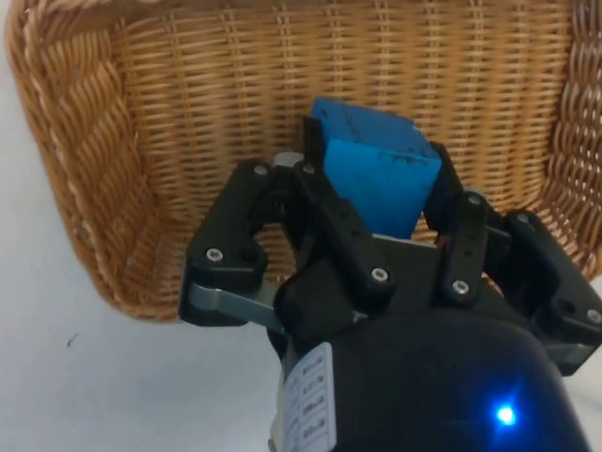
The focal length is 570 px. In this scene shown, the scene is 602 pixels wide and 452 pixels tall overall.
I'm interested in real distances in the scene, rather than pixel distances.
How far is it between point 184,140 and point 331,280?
19.8 cm

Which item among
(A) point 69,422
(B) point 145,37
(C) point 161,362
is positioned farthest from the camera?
(A) point 69,422

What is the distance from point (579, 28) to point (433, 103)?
0.270ft

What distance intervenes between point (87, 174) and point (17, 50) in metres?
0.068

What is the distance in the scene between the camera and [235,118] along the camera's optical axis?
313 mm

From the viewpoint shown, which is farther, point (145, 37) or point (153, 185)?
point (153, 185)

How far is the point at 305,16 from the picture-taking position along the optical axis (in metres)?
0.288

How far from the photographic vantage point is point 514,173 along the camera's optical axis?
353 mm

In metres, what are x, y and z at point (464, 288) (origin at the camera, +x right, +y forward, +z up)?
(0.039, 0.139, -0.013)

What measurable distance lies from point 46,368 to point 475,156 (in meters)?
0.338

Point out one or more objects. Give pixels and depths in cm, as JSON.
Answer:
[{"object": "wicker basket", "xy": [140, 141], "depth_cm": 31.4}, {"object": "blue cube", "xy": [372, 167], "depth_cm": 20.2}]

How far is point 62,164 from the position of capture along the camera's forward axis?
0.872 ft

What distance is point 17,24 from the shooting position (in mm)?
225

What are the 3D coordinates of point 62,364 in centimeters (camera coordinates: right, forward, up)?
(-17.8, 42.8, -9.5)

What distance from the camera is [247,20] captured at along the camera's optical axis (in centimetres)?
28.6

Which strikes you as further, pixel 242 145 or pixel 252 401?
pixel 252 401

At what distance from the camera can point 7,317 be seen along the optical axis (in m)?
0.398

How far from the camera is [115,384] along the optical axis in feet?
1.457
